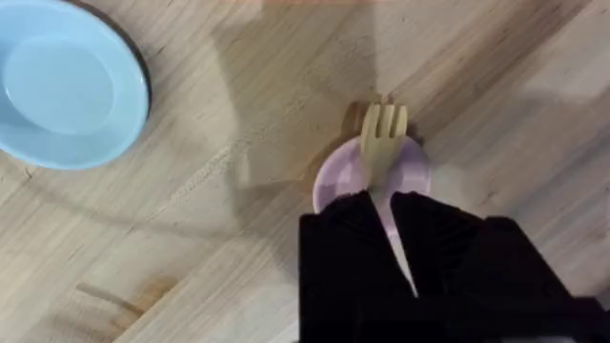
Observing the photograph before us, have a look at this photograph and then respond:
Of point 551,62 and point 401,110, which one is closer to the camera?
point 401,110

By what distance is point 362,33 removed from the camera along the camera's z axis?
0.621 ft

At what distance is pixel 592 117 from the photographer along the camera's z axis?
0.248 meters

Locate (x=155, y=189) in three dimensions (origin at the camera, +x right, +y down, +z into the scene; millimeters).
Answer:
(-85, 8, 201)

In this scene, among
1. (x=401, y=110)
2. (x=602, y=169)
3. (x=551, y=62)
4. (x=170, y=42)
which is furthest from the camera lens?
(x=602, y=169)

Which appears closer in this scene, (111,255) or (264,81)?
(264,81)

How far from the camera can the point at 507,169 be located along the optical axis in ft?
0.823

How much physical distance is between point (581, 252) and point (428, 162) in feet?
0.675

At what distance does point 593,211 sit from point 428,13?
0.760 ft

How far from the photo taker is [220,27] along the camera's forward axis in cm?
17.3

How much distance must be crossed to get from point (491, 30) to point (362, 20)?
81mm

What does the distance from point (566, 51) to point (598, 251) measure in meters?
0.201

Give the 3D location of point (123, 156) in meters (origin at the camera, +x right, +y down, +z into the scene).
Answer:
(-0.098, -0.010, 0.190)

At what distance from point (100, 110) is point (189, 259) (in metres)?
0.106

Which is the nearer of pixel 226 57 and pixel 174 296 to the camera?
pixel 226 57

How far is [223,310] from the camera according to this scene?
250 mm

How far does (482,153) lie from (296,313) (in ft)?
0.587

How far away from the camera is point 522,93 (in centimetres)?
22.7

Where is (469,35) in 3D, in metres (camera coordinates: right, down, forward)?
(0.098, -0.081, 0.203)

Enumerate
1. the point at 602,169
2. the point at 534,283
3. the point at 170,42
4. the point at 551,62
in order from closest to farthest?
the point at 534,283, the point at 170,42, the point at 551,62, the point at 602,169

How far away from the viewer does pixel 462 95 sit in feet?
0.716

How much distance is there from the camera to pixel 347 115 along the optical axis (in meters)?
0.208

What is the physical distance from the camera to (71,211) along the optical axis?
0.196 meters
